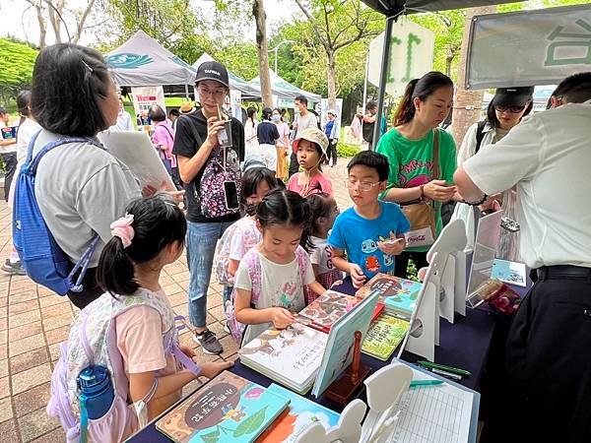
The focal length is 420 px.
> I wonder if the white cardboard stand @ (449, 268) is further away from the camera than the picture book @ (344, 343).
yes
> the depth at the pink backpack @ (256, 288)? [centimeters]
149.0
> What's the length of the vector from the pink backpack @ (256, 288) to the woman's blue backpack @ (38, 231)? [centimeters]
71.1
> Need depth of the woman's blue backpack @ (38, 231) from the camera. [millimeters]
1314
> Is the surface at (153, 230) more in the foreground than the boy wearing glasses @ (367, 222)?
yes
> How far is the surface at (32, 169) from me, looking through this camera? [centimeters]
131.0
